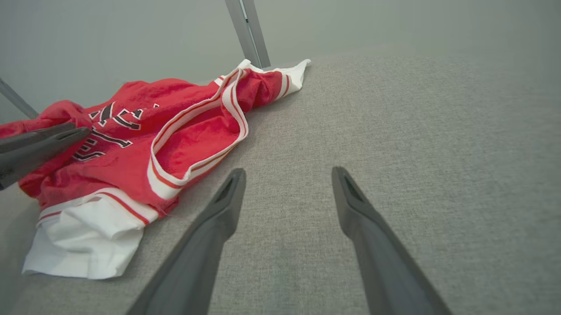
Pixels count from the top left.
| larger camera distance the point at (182, 61) or the garment at (175, 131) | The point at (182, 61) |
| larger camera distance the point at (221, 29) or the point at (104, 255) | The point at (221, 29) |
| larger camera distance the point at (353, 119) or the point at (468, 295) | The point at (353, 119) |
| larger camera distance the point at (71, 197) or the point at (428, 157) | The point at (71, 197) |
